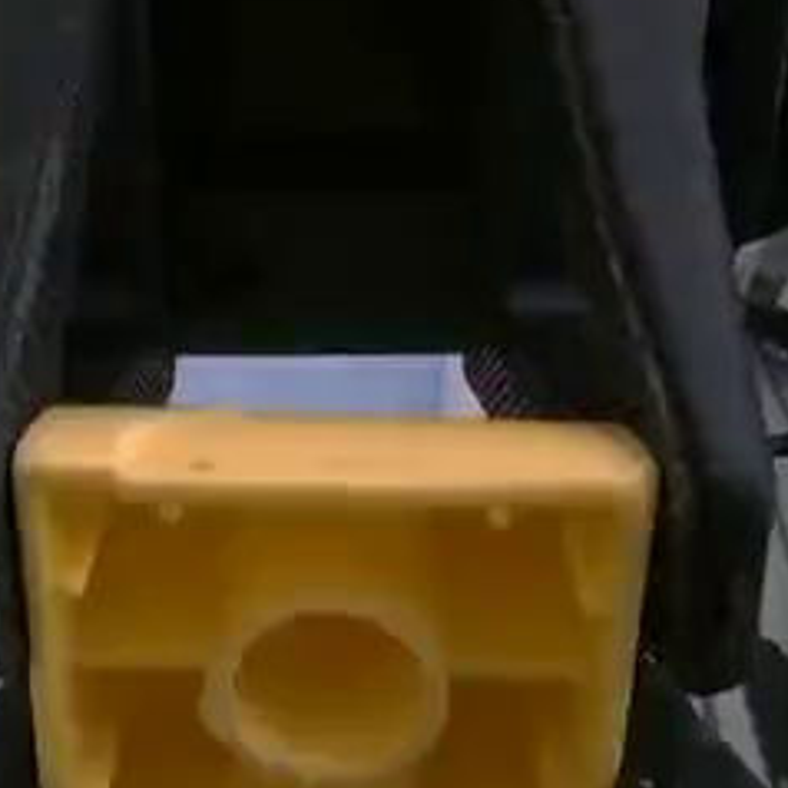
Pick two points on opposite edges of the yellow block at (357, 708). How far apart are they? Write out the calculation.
Physical span ≈ 3.1 cm
Edges: (34, 708), (627, 708)
Span in the image = 627 − 34 = 593 px
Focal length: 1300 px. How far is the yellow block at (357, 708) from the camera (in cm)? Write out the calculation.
Distance = focal length × physical span / span in the image = 1300 × 3.1 / 593 = 6.8 cm
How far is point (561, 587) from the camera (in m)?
0.07
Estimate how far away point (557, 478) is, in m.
0.06
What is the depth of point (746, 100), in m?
0.15
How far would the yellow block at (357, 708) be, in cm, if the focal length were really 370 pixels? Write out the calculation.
Distance = focal length × physical span / span in the image = 370 × 3.1 / 593 = 1.9 cm
